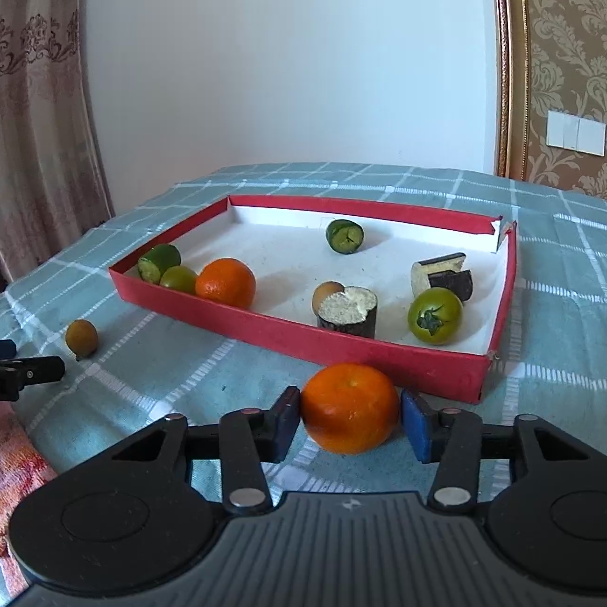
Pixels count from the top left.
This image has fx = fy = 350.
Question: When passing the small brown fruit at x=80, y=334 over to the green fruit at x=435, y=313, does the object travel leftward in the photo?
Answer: No.

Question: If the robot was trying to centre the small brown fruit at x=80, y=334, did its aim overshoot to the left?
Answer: No.

